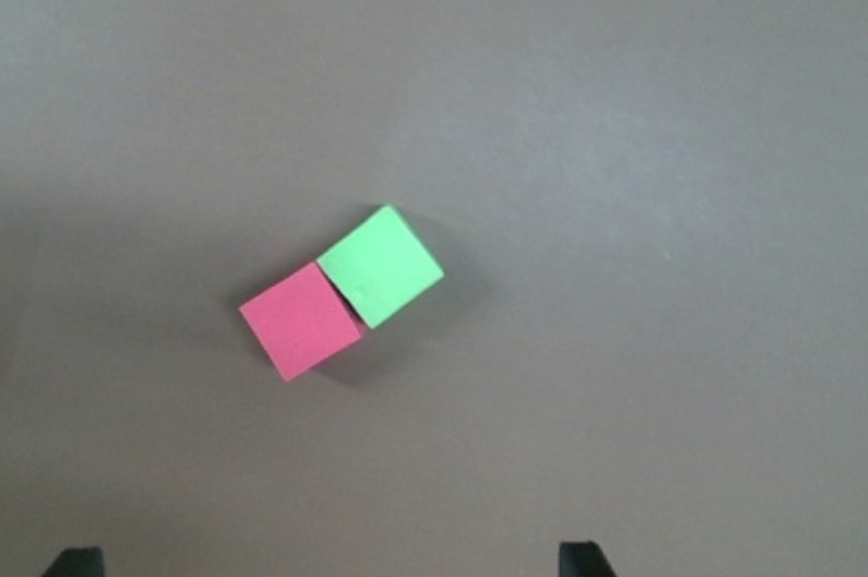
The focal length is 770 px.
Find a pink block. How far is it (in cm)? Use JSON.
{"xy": [297, 319], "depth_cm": 50.4}
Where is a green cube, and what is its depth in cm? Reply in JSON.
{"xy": [383, 269], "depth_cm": 49.6}
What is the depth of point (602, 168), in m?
0.538
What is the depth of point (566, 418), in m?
0.558
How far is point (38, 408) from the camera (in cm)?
59.0
